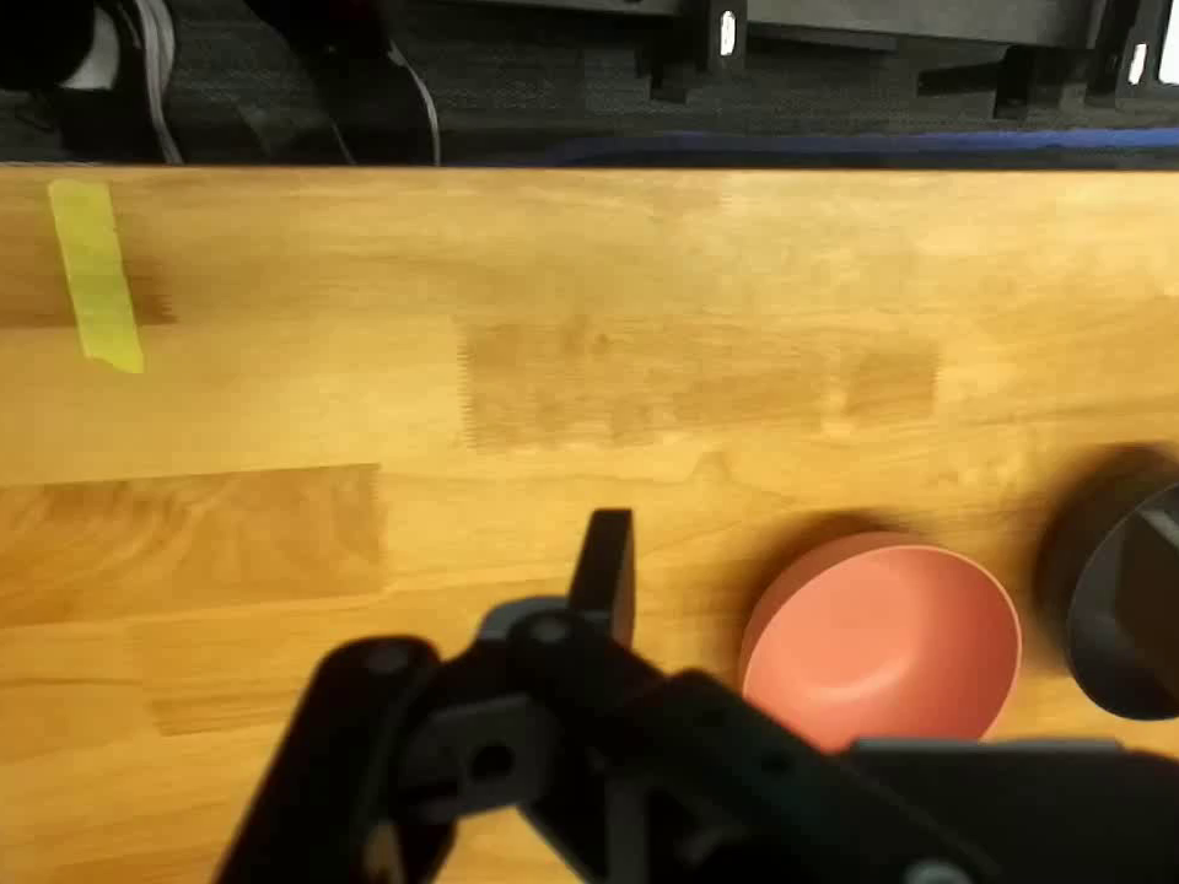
What's the strip's width? Use cm. Format: JSON
=> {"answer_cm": 2.6}
Not the pixel distance, the real one: how far is the strip located at [98, 276] from the desk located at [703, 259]? Use cm. Format: JSON
=> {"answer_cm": 28.9}
What does the strip measure lengthwise? Use cm. Format: JSON
=> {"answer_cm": 8.7}
How far off is the desk from whoever took this picture? Use cm. Format: JSON
=> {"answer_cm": 48.0}
What is the depth value of the strip? Use cm. Format: JSON
=> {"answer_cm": 42.1}
